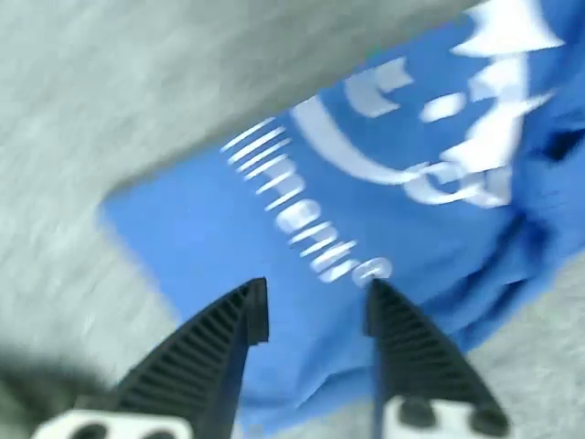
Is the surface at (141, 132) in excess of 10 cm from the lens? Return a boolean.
true

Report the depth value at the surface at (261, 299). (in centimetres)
12.1 cm

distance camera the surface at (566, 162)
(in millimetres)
182 mm

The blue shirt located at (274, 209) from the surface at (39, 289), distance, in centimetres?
13.1 cm

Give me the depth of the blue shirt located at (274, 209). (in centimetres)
20.3 cm

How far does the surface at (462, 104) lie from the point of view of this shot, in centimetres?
18.3 cm

